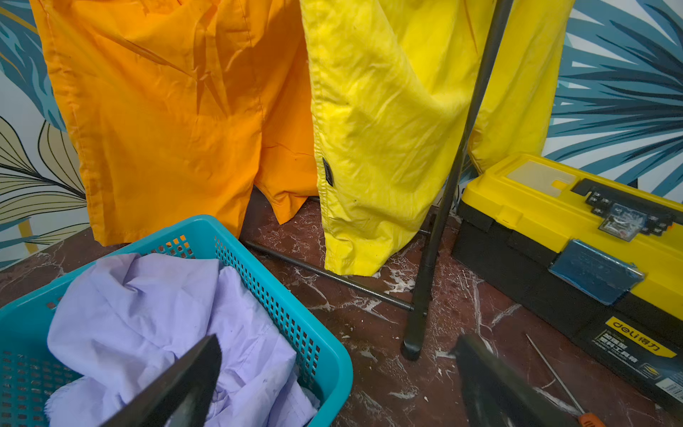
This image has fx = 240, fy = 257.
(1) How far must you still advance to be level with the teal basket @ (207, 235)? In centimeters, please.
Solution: 28.1 cm along the approach axis.
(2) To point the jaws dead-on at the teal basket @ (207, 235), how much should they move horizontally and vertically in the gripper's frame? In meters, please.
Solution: Go 0.219 m to the left and 0.128 m down.
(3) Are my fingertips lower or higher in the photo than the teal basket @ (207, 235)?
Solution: In the photo, the fingertips appear lower than the teal basket @ (207, 235).
